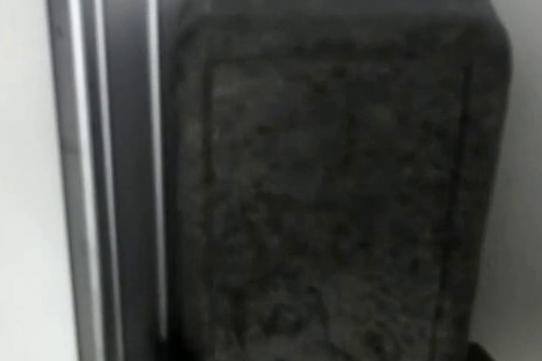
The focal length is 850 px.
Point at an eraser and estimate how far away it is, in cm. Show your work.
Pixel: (343, 170)
Edge pixels: (174, 257), (471, 295)
Size in pixels = sqrt((471 - 174)^2 + (295 - 257)^2) = 299 px
Actual size: about 4.8 cm
Distance from the camera = focal length * actual size / size in pixels = 850 * 4.8 / 299 = 13.6 cm
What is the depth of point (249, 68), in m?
0.122
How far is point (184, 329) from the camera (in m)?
0.143
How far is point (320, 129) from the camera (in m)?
0.126
